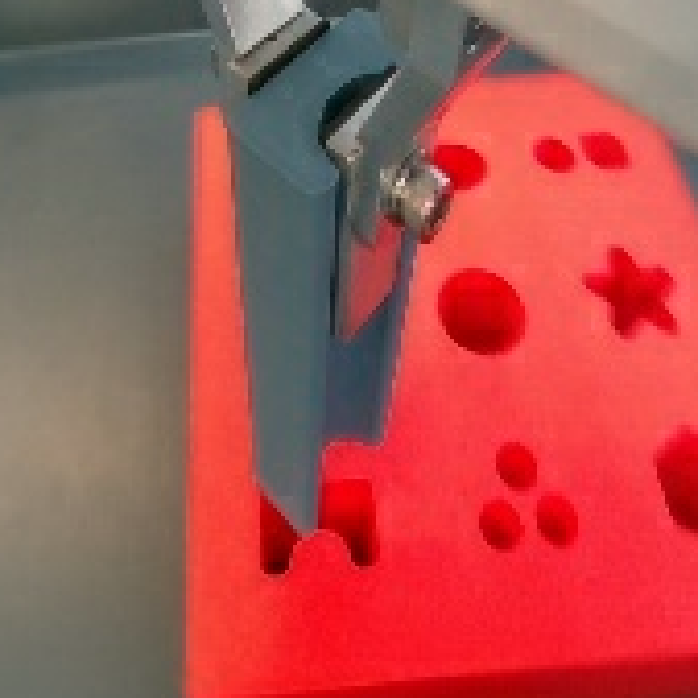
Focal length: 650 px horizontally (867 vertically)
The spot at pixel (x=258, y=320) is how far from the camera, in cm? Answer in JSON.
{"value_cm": 14.9}
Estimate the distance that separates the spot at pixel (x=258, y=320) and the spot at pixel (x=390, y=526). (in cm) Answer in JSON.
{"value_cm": 10.3}
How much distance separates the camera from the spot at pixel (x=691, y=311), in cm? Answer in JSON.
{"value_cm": 28.2}
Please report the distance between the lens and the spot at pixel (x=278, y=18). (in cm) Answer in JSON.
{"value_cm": 12.8}
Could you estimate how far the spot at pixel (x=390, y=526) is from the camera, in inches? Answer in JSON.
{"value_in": 9.1}
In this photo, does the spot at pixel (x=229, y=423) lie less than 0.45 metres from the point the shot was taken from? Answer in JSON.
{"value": true}
